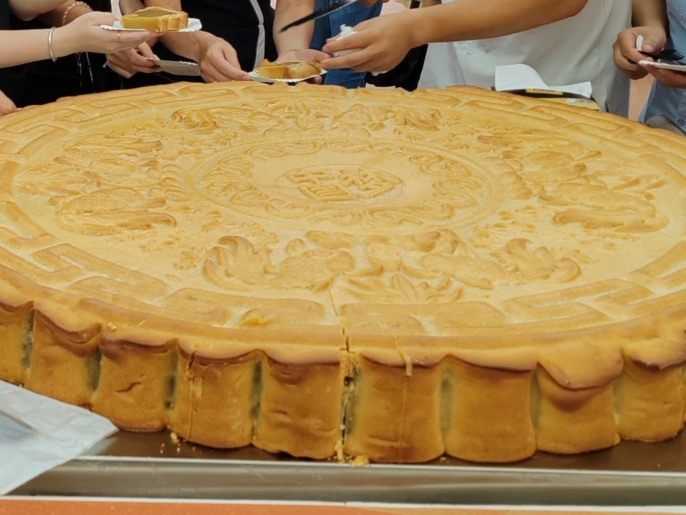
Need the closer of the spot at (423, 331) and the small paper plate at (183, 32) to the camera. The spot at (423, 331)
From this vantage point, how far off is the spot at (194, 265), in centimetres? 176.5 centimetres
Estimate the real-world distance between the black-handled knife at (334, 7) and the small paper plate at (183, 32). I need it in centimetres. 25.8 centimetres
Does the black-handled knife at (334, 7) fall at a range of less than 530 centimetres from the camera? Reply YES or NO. YES
